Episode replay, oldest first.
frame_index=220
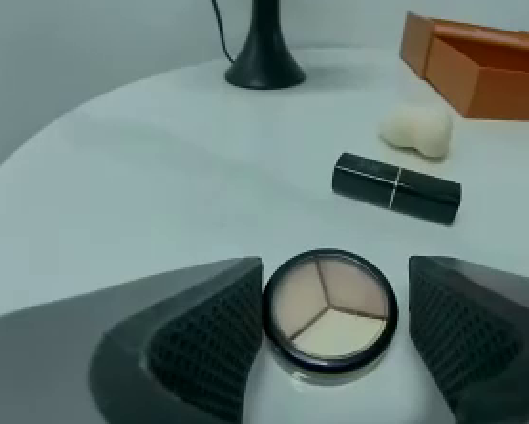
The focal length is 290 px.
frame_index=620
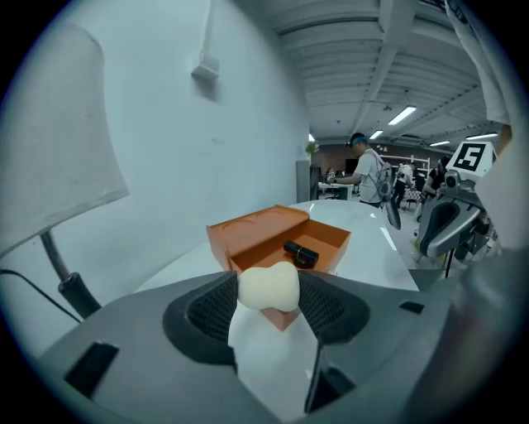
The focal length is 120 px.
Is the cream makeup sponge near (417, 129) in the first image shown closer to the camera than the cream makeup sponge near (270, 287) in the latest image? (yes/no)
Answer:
No.
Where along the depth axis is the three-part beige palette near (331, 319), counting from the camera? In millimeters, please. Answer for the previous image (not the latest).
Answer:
102 mm.
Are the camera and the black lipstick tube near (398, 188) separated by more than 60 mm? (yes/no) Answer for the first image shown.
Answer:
Yes.
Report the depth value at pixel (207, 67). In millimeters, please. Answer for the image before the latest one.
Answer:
365 mm.
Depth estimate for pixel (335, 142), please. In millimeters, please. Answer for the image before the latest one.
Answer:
217 mm.
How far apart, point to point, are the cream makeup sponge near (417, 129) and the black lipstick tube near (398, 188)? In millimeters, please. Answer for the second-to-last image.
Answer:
66 mm.
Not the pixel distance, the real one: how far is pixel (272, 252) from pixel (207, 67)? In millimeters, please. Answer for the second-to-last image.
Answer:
315 mm.
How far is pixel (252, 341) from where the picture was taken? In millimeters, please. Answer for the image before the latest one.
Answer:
102 mm.
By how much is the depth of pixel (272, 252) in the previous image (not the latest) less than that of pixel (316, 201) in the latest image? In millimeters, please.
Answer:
584 mm.
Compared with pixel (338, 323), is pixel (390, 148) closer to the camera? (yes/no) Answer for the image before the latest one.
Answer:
No.
